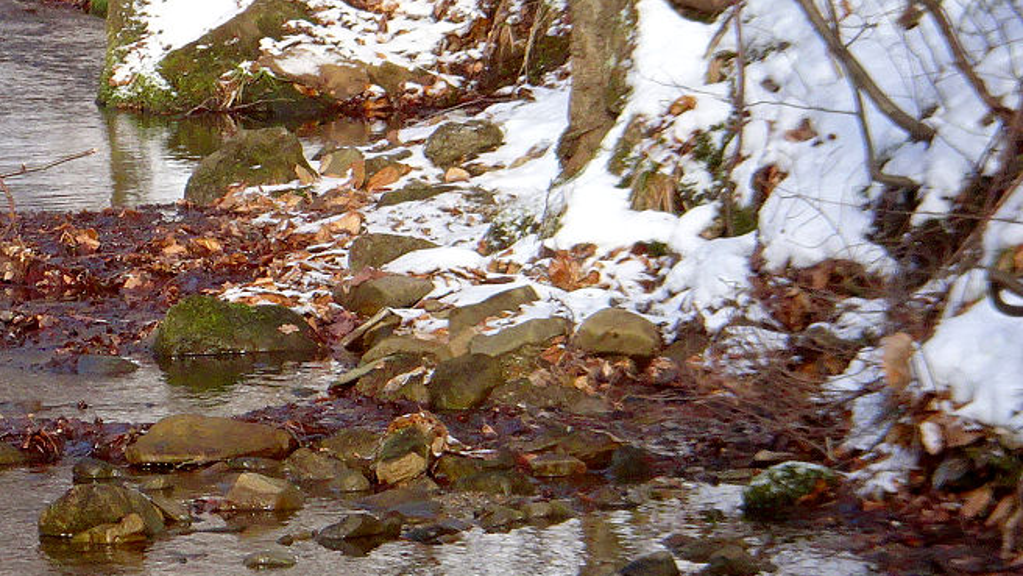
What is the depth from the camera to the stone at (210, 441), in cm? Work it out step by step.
Opposite edges: (132, 442), (296, 442)
Actual span across the view: about 35.7 cm
Span in pixels = 296 - 132 = 164 px
Focal length: about 7540 px
Distance = focal length * actual span / span in pixels = 7540 * 35.7 / 164 = 1641.3 cm
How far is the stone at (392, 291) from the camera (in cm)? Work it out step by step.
Opposite edges: (339, 299), (433, 282)
Actual span across the view: about 23.4 cm
Span in pixels = sqrt((433 - 339)^2 + (299 - 282)^2) = 96 px
Distance = focal length * actual span / span in pixels = 7540 * 23.4 / 96 = 1837.9 cm
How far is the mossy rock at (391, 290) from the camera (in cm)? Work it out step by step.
Opposite edges: (338, 301), (433, 281)
Actual span across the view: about 23.7 cm
Span in pixels = sqrt((433 - 338)^2 + (301 - 281)^2) = 97 px
Distance = focal length * actual span / span in pixels = 7540 * 23.7 / 97 = 1842.2 cm
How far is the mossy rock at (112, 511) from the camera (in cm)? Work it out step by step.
Opposite edges: (38, 529), (169, 522)
Actual span across the view: about 27.9 cm
Span in pixels = sqrt((169 - 38)^2 + (529 - 522)^2) = 131 px
Distance = focal length * actual span / span in pixels = 7540 * 27.9 / 131 = 1605.8 cm
